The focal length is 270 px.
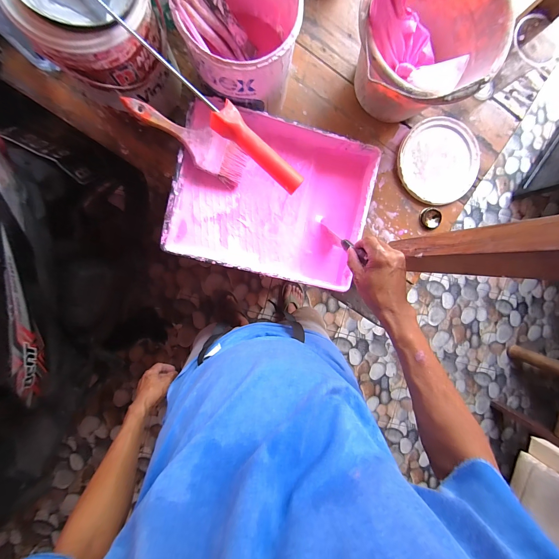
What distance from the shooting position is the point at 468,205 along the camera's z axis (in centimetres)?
138.9

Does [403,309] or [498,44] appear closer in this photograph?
[403,309]

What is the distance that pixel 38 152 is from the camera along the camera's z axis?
61.4cm

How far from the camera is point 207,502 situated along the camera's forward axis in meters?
0.211

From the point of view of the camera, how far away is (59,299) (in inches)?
25.88

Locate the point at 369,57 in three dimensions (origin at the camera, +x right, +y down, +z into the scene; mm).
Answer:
(142, -347, 415)

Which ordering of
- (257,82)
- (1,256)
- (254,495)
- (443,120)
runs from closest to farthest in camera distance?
(254,495), (257,82), (1,256), (443,120)

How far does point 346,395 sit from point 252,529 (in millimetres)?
189

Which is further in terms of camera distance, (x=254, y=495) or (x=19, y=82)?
(x=19, y=82)

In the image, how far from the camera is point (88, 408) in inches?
51.41

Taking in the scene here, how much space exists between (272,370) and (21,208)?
0.588m

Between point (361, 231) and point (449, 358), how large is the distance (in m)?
1.298

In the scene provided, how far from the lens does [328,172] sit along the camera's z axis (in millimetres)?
544

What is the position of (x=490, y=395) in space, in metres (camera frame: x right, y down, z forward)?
(1.178, 0.650, 1.484)

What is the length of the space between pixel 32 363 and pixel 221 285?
75.7 cm

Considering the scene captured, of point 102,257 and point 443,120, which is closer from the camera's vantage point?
point 443,120

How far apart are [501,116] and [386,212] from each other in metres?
0.344

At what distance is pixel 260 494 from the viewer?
7.85 inches

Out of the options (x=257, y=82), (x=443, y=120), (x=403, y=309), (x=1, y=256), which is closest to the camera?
(x=403, y=309)

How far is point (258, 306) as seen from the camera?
52.78 inches

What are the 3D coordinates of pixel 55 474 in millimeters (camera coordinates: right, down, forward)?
(-1081, 943, 1281)

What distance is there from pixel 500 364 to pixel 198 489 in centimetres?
182.3

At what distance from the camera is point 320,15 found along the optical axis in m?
0.560
